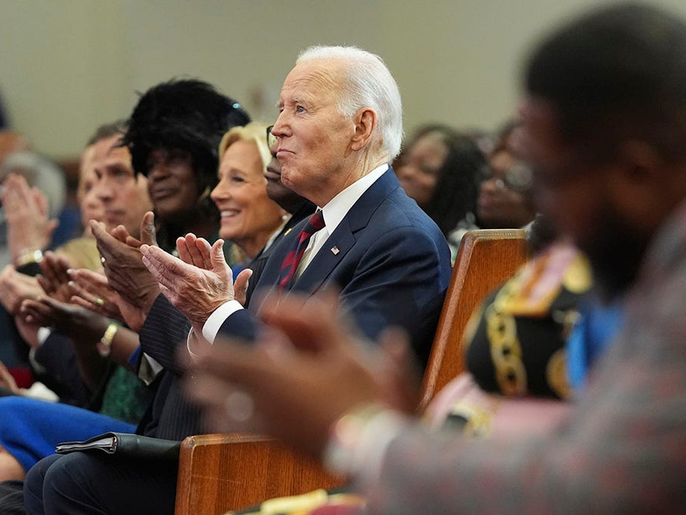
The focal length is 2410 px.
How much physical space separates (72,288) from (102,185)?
0.99 metres

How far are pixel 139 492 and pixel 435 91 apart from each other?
8.16m

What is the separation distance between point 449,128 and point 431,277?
3.73m

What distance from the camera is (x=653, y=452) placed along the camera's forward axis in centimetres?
182

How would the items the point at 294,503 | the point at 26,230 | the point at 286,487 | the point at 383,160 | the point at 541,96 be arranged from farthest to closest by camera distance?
the point at 26,230 → the point at 383,160 → the point at 286,487 → the point at 294,503 → the point at 541,96

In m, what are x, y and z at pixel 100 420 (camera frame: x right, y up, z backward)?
(-0.53, -0.36, -5.26)

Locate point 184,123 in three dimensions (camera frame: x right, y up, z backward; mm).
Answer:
(-395, 331, -5975)

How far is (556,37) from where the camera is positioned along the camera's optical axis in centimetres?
205

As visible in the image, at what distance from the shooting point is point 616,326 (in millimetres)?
2343

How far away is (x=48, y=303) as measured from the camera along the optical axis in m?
5.47

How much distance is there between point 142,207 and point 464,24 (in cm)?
581

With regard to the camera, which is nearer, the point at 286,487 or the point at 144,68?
the point at 286,487

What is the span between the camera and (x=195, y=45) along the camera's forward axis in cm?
1225

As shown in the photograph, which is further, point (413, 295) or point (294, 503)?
point (413, 295)

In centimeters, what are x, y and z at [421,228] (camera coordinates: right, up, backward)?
(14, 5, -446)

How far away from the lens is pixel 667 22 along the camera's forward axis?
2028 mm

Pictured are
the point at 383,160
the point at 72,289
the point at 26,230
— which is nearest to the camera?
the point at 383,160

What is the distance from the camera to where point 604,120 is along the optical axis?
2008 mm

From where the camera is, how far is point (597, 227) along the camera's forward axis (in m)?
2.06

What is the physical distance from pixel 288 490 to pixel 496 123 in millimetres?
7521

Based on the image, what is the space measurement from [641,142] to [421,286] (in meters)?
2.36

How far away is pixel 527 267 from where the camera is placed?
2.85 metres

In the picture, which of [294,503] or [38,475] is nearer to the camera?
[294,503]
